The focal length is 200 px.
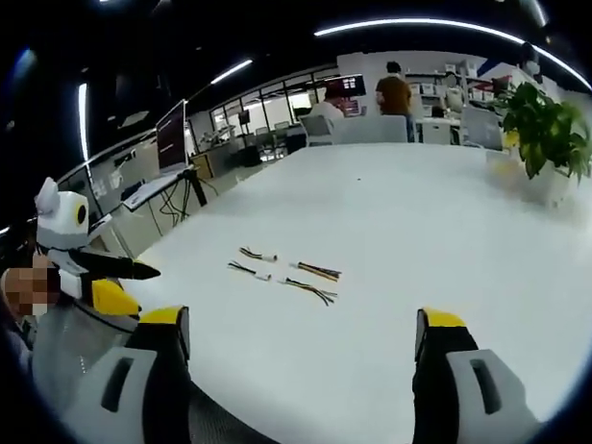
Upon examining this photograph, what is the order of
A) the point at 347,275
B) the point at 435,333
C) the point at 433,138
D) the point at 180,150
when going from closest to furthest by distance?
the point at 435,333
the point at 347,275
the point at 180,150
the point at 433,138

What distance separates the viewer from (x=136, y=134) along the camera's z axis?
3.749m

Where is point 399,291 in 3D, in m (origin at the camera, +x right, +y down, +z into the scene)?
(0.130, 0.088, 0.223)

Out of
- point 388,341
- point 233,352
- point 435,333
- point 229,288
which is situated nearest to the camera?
point 435,333

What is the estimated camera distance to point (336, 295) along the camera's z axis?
24.6 cm

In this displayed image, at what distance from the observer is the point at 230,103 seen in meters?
5.060

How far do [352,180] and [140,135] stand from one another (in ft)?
19.109

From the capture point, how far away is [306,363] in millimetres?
173

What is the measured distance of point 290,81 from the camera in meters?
4.512

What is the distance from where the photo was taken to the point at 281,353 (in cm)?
19.0

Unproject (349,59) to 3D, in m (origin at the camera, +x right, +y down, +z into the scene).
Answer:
(1.268, -3.927, 3.611)

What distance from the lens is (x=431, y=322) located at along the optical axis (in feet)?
0.250

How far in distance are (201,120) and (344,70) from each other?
13.743ft

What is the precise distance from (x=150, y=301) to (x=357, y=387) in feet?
1.217

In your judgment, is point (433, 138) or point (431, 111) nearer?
point (433, 138)

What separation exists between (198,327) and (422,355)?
275mm

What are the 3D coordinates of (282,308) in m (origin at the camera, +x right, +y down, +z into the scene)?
(-0.018, 0.113, 0.247)

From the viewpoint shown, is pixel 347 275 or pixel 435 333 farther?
pixel 347 275

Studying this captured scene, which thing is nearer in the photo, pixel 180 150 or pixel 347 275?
pixel 347 275

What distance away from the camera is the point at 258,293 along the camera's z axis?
278 mm

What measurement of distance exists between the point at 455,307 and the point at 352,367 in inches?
5.56

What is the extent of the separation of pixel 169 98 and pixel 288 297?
85.1cm

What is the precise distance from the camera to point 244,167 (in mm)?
4777
